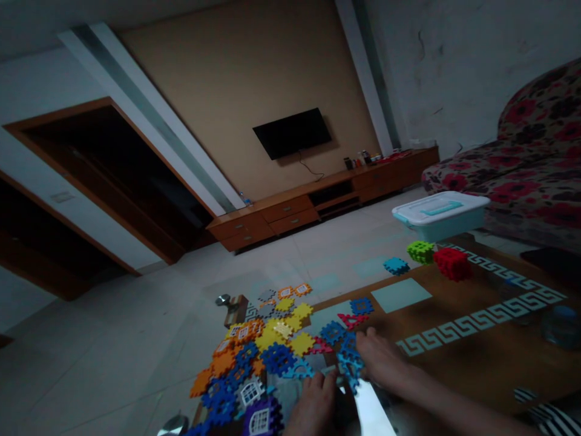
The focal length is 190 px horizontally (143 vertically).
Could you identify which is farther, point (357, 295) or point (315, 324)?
point (357, 295)

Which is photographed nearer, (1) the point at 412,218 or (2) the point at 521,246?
(1) the point at 412,218

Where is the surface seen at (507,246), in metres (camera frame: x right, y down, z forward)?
(1.075, 0.185, 0.840)

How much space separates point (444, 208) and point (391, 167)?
1580mm

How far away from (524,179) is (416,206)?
67.0 centimetres

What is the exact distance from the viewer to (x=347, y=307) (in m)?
0.494

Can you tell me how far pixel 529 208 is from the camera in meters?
0.695

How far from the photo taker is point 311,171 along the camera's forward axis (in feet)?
7.232

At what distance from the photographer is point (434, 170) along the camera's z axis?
1.059 metres

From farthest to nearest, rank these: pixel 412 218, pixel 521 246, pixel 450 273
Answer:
1. pixel 521 246
2. pixel 412 218
3. pixel 450 273

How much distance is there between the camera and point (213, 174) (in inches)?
82.26

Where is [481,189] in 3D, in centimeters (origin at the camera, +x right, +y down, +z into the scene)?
(98.1, -19.2, 87.4)

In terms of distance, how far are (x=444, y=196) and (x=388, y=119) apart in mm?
2130

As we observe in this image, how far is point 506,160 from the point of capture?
93.7 cm

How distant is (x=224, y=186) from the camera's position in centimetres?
215.8

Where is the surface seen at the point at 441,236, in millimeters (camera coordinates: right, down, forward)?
(506, 80, 591)

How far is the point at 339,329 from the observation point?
441 millimetres

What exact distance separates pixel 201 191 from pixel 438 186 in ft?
6.991

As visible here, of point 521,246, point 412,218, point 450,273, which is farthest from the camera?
point 521,246

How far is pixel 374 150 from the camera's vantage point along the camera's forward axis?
2.348 metres

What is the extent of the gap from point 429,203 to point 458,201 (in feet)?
0.278

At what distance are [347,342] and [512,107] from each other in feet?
5.841
